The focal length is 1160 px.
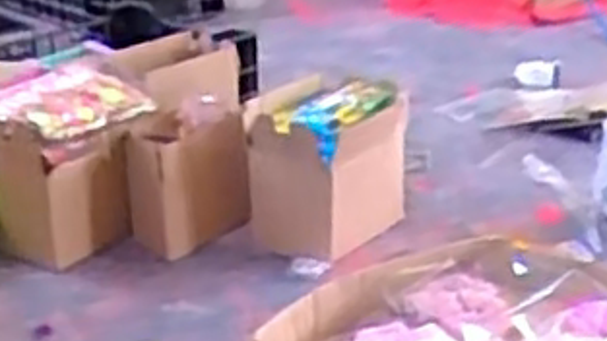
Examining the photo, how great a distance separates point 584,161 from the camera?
216.9 centimetres

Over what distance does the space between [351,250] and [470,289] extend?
27.68 inches

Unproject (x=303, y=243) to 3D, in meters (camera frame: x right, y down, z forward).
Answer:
(0.000, 0.117, 1.872)

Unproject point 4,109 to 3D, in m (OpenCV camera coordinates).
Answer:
(-0.468, -0.096, 1.807)

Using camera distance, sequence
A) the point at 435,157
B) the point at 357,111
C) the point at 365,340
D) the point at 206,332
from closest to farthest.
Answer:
the point at 365,340 → the point at 206,332 → the point at 357,111 → the point at 435,157

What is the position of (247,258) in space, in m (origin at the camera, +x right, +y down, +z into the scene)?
(-0.087, 0.137, 1.808)

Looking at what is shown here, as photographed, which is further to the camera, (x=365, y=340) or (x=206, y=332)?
(x=206, y=332)

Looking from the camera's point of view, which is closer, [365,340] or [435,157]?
[365,340]

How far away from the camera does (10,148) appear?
178.1 cm

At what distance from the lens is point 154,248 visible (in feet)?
6.129

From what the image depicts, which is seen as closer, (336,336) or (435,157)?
(336,336)

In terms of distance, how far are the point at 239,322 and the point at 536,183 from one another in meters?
0.714

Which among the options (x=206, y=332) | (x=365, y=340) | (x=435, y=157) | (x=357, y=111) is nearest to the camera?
(x=365, y=340)

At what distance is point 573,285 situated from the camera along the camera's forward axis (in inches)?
44.04

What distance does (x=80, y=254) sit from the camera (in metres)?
1.847

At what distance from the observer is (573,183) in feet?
6.996

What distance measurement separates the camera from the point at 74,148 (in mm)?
1752

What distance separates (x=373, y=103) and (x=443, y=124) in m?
0.600

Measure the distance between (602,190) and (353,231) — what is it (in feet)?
1.488

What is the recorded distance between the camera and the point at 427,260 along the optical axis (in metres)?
1.185

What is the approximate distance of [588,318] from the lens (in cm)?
106.2

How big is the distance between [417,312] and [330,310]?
8.2 centimetres

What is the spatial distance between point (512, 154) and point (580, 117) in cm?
20.1
